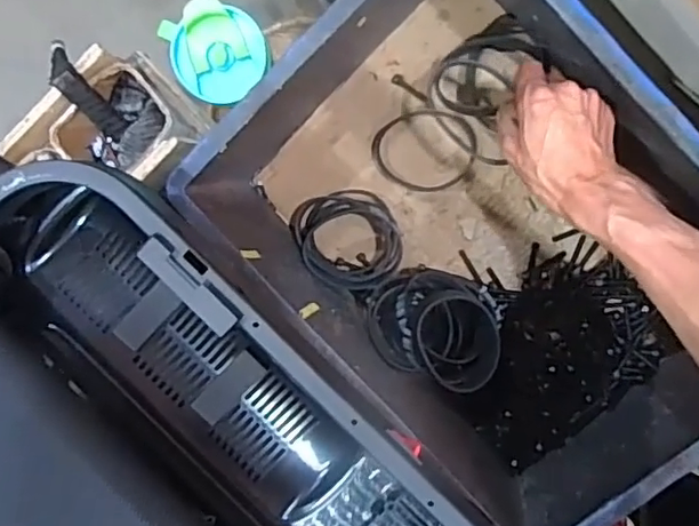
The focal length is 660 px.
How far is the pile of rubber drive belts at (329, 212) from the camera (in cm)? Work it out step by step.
Opposite edges: (292, 236), (401, 237)
Actual span ≈ 11.5 cm
Span in the image = sqrt((401 - 292)^2 + (237 - 236)^2) = 109 px
Depth = focal length * actual span / span in the image = 660 * 11.5 / 109 = 69.6 cm
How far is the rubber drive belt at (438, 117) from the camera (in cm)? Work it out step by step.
Opposite edges: (370, 150), (477, 150)
Actual span ≈ 11.1 cm
Span in the image = 477 - 370 = 107 px
Depth = focal length * actual span / span in the image = 660 * 11.1 / 107 = 68.5 cm
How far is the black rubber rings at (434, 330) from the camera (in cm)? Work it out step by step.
Opposite edges: (368, 330), (500, 330)
Actual span ≈ 13.1 cm
Span in the image = 500 - 368 = 132 px
Depth = focal length * actual span / span in the image = 660 * 13.1 / 132 = 65.5 cm
